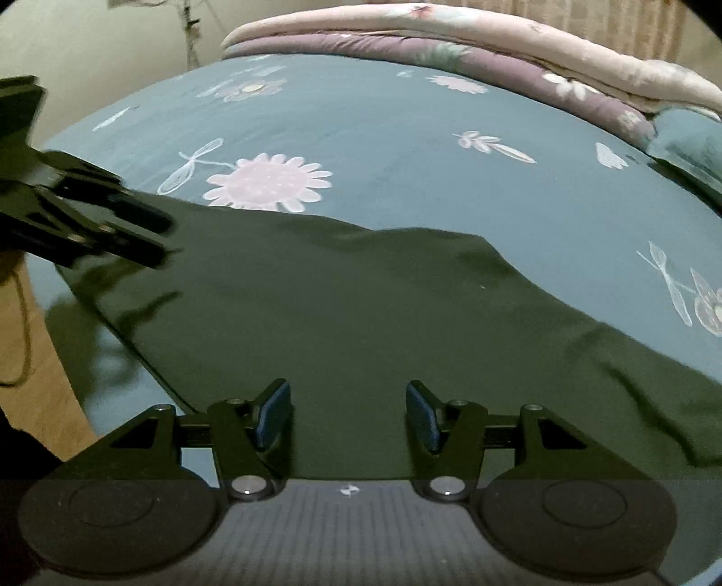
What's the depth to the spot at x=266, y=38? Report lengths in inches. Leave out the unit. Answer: 39.1
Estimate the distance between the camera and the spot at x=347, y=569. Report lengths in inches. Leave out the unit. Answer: 1.4
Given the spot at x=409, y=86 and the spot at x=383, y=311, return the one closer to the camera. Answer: spot at x=383, y=311
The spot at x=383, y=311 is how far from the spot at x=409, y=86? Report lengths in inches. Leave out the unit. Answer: 24.1
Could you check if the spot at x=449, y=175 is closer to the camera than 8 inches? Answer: No.
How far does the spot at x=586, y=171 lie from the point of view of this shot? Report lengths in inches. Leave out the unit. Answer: 14.9
